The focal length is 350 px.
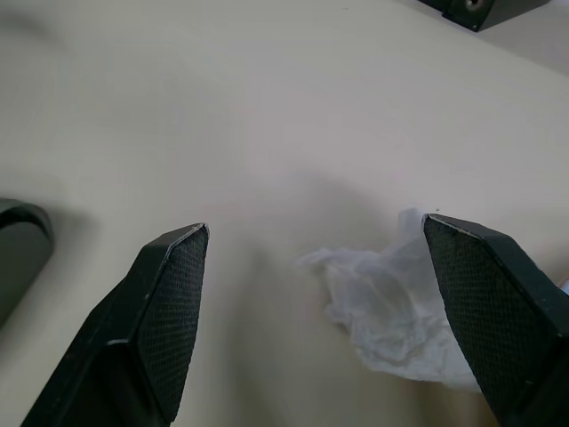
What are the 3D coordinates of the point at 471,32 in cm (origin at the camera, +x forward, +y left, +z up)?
(31.9, -17.3, 16.3)

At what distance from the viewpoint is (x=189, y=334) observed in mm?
79

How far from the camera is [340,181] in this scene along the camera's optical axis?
17.2 cm

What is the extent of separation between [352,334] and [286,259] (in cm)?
3.8

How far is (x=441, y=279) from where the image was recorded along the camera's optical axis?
0.297ft

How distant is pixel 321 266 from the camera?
0.142 metres

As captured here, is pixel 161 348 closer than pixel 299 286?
Yes

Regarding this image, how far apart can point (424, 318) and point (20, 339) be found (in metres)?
0.126

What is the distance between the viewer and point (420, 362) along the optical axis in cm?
10.5

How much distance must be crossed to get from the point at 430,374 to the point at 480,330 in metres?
0.042

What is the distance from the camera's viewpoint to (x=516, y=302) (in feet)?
0.205

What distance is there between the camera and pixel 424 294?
3.95 inches

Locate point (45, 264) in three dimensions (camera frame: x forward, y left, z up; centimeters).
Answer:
(12.9, 8.8, -2.0)

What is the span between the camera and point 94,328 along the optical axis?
0.058 metres

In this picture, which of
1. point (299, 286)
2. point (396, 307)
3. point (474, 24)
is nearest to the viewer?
point (396, 307)

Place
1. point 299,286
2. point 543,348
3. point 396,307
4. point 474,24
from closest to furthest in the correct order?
point 543,348, point 396,307, point 299,286, point 474,24

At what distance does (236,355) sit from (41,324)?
0.217 feet

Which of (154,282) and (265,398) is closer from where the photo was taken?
(154,282)

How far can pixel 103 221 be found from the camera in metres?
0.143

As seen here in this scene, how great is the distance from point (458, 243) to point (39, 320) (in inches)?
5.15

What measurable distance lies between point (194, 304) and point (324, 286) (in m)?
0.064

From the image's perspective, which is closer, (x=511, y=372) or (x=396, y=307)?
(x=511, y=372)

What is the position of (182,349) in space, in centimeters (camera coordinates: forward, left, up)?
(7.4, 2.1, -2.9)
